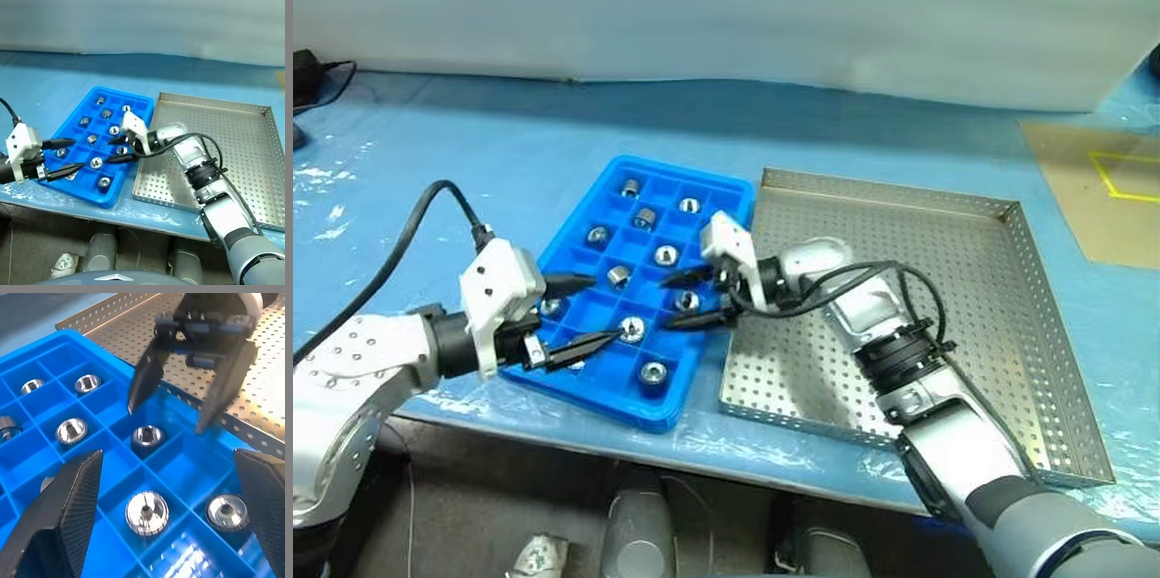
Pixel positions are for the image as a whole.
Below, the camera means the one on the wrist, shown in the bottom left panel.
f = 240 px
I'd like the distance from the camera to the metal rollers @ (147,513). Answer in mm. 189 mm
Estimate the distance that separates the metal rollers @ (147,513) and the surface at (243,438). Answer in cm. 13.1 cm
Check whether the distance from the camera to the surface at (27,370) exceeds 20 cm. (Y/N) Y
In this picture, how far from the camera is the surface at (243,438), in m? 0.245 m
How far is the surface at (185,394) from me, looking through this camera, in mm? 260 mm
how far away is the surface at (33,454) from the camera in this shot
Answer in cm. 25.7 cm
